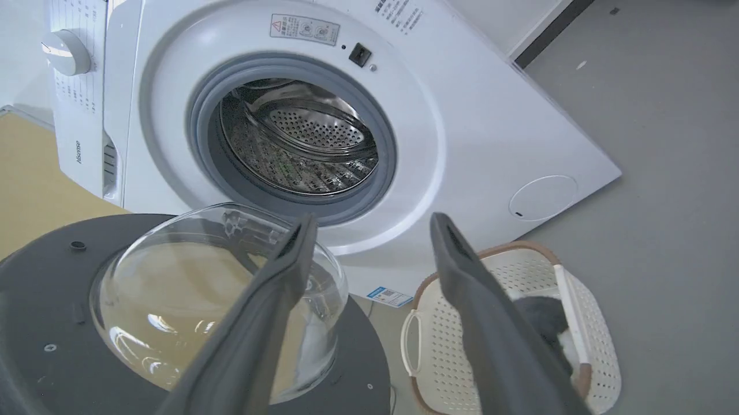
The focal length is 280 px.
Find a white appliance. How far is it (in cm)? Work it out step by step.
Location: (201, 114)
Edge pixels: (59, 153), (603, 153)
Size in the image = 603 - 59 = 544 px
Physical size ≈ 89.7 cm
Depth = focal length * physical size / size in the image = 280 * 89.7 / 544 = 46.2 cm
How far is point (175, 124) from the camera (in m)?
0.436
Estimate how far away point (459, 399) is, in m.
0.484
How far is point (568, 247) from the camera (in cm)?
50.6
